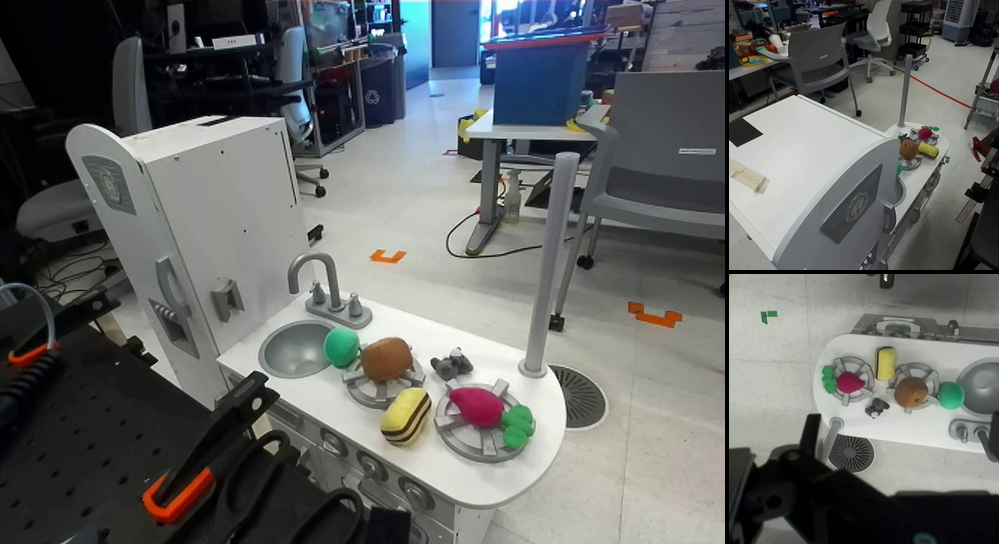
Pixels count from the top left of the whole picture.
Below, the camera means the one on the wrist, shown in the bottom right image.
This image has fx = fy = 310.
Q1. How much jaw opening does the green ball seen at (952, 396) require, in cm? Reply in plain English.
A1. Edge to edge, the green ball seen at (952, 396) spans 6.4 cm.

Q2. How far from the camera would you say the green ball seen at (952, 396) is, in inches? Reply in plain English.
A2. In camera coordinates, the green ball seen at (952, 396) has a depth of 30.5 in.

